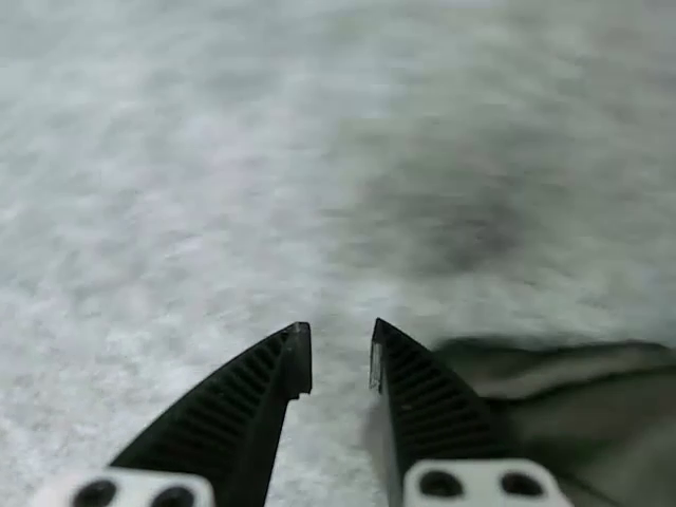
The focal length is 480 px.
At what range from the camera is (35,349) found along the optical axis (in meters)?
0.155

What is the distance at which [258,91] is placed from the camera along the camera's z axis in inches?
4.46

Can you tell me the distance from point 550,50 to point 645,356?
0.102m

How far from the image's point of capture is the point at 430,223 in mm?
130

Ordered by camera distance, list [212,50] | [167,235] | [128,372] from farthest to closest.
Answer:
[128,372], [167,235], [212,50]

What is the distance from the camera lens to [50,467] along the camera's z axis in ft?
0.608

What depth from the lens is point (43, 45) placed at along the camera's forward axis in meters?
0.109

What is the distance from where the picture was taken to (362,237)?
13.3cm

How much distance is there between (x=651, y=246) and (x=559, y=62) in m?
0.061

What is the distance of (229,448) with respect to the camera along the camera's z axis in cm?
8.5

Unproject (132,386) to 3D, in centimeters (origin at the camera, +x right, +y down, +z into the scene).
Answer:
(-6.5, 4.6, 16.3)

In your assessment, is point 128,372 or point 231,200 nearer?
point 231,200

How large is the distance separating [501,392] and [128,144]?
130 mm

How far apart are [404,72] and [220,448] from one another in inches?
3.46

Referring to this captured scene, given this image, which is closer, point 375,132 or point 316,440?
point 375,132

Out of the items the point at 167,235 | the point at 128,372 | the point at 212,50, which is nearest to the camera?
the point at 212,50

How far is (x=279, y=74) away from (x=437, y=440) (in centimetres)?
8.4

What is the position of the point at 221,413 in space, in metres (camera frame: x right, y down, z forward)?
(-0.020, 0.032, 0.093)

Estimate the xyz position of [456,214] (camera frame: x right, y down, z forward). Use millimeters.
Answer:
(35, -9, 129)

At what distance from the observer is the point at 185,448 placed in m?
0.084

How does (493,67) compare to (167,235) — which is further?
(167,235)

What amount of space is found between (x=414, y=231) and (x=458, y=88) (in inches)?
1.52

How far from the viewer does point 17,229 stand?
13.3 cm
